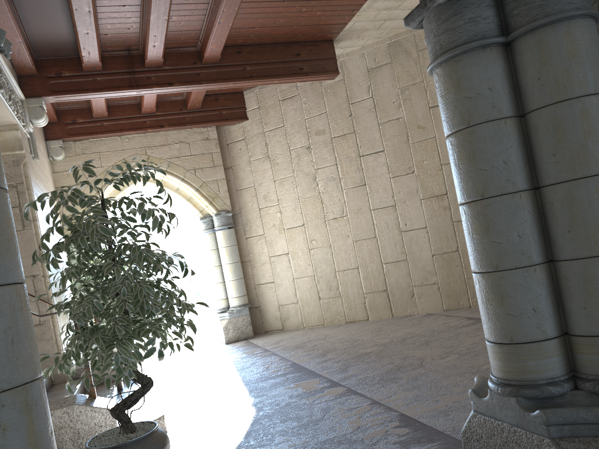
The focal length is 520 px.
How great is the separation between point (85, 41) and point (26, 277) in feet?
6.87

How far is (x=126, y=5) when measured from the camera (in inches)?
172

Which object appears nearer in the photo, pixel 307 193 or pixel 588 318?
pixel 588 318

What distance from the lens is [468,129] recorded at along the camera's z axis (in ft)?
5.37

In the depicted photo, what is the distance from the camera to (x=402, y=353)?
14.5 ft

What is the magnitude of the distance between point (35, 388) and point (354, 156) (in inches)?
222

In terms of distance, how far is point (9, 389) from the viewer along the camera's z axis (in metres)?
1.17

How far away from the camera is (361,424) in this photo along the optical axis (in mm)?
2878

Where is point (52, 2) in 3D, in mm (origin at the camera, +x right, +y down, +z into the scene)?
(-1938, -1939, 4073)

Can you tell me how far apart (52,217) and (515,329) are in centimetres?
200

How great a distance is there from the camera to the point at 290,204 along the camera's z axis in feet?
22.7

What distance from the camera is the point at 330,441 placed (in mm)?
2724

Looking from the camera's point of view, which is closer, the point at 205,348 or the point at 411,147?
the point at 411,147

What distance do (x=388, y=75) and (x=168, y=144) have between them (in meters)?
2.97

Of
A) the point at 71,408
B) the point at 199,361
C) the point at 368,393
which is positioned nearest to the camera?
the point at 71,408

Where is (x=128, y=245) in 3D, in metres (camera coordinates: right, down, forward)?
(-0.77, -0.02, 2.34)

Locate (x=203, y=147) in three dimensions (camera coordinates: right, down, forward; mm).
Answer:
(-1296, -1370, 7024)

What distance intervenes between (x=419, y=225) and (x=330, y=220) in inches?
45.2

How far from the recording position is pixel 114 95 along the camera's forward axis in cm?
524

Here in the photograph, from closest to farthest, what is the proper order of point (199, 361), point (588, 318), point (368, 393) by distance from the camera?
point (588, 318) → point (368, 393) → point (199, 361)

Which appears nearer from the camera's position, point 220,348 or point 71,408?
point 71,408

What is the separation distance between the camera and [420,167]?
6.15 m

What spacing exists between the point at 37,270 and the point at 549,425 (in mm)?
4183
